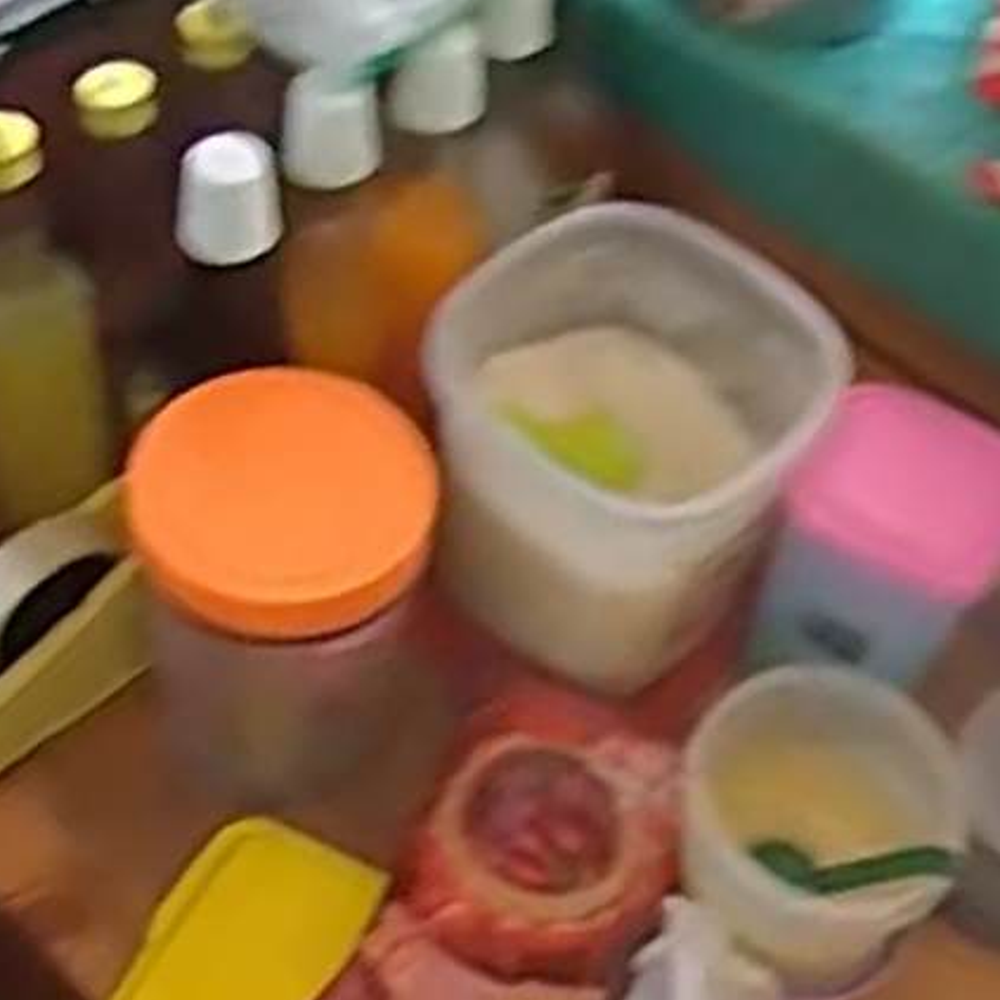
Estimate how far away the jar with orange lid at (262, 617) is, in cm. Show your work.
Edge pixels: (273, 367), (273, 811)
Real size ~ 20.1 cm
Size in pixels = 811 - 367 = 444 px
Focal length ~ 1740 px
Distance from the camera = focal length * real size / size in pixels = 1740 * 20.1 / 444 = 78.8 cm
